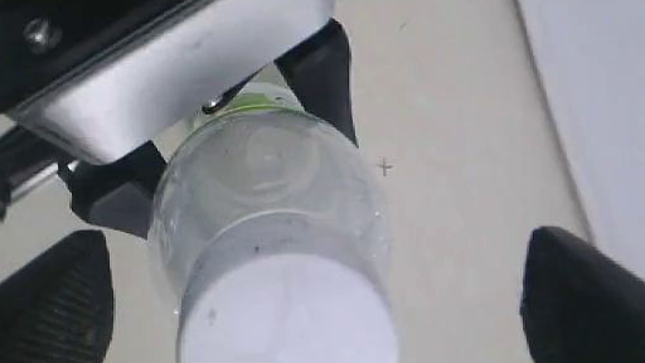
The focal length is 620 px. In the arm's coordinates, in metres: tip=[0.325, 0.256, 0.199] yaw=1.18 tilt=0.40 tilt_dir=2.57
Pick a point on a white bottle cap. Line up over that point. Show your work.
White bottle cap: at (287, 343)
Where the gripper would land: (321, 276)
Error right in the image: about -0.007 m
Error up in the image: about -0.010 m
Image right, in the arm's axes = (cos(yaw), sin(yaw)) = (cos(1.18), sin(1.18)) = (0.381, 0.925)
Image up, in the arm's axes = (-sin(yaw), cos(yaw)) = (-0.925, 0.381)
Move = error right * image right + error up * image up = -0.007 * (0.381, 0.925) + (-0.010) * (-0.925, 0.381) = (0.007, -0.010) m
New position = tip + move = (0.325, 0.256) + (0.007, -0.010) = (0.332, 0.246) m
Length of the move = sqrt(0.007^2 + (-0.010)^2) = 0.012 m
Already lined up (within 0.02 m)? 0.012 < 0.02, so yes
